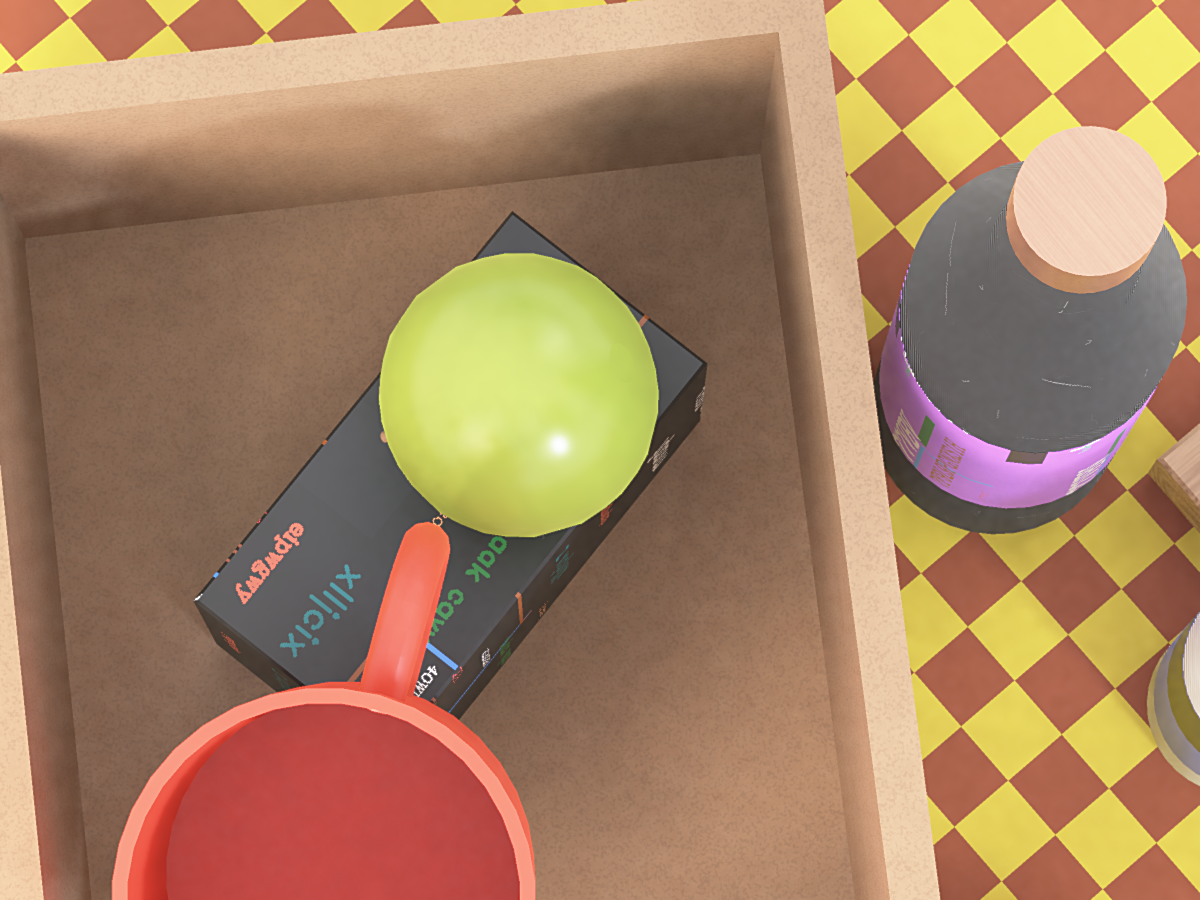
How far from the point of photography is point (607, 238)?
3.994 ft

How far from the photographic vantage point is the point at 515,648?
1.197 meters

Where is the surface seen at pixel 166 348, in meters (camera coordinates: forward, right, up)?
(1.212, -0.104, 0.024)

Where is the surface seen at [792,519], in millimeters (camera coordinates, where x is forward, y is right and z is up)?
(1206, 46, -17)

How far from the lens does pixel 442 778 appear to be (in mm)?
1117

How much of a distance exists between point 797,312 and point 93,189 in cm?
16.7

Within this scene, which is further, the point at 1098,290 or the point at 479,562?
the point at 479,562

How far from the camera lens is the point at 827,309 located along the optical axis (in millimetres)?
1095

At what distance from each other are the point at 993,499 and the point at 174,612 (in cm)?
19.8

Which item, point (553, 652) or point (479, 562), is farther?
point (553, 652)

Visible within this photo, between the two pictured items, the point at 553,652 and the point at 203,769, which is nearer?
the point at 203,769

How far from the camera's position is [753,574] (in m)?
1.204

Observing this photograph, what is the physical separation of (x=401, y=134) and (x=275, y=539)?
0.101m

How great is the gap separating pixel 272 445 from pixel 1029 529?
182mm

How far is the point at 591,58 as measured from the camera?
3.639 feet

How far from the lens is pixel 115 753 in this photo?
119.6cm

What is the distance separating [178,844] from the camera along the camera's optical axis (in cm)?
111.5
